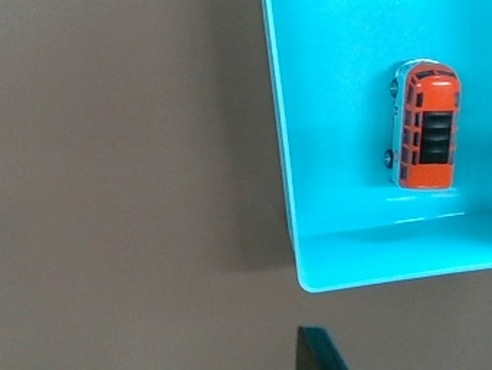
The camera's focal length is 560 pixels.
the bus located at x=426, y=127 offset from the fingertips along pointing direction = 35.2 cm
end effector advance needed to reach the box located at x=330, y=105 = 40.8 cm
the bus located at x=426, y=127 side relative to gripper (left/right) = right
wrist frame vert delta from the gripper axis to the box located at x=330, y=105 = up by 4.4 cm
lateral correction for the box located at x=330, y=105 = right
